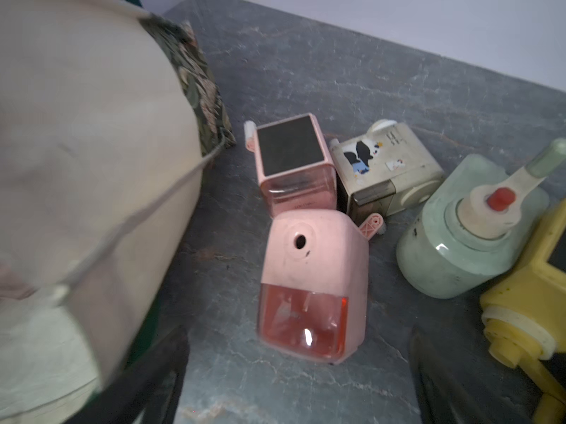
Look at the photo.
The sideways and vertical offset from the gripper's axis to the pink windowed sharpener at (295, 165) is zero centimetres left and four centimetres up.
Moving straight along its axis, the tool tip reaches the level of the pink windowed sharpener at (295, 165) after ten centimetres.
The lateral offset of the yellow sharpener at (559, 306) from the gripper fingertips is thirteen centimetres right.
